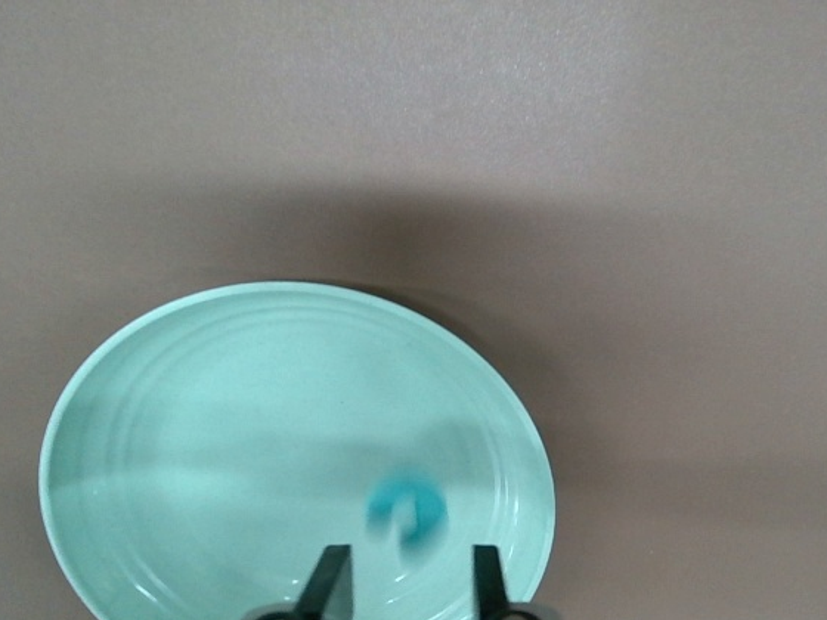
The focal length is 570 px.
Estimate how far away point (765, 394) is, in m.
0.24
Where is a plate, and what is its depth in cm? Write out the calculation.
Location: (191, 443)
Endpoints: (54, 407), (547, 562)
Span in the image = sqrt((547 - 54)^2 + (562 - 407)^2) = 517 px
Physical span ≈ 19.4 cm
Depth = focal length * physical span / span in the image = 570 * 19.4 / 517 = 21.4 cm
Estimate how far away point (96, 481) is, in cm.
22.7
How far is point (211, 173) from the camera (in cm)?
20.1
